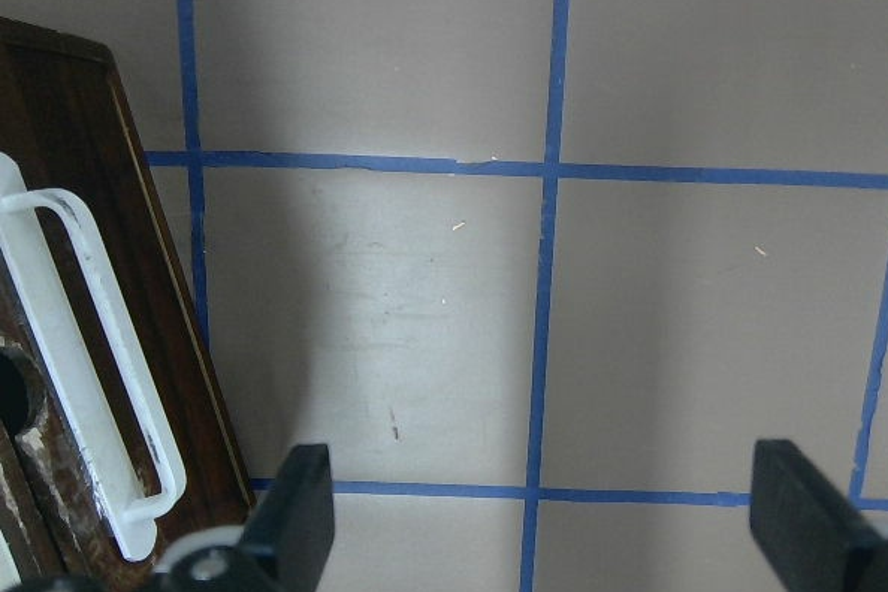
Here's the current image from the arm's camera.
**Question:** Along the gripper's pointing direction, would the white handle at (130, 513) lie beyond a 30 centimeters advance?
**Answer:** No

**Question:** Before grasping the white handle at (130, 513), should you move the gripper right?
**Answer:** No

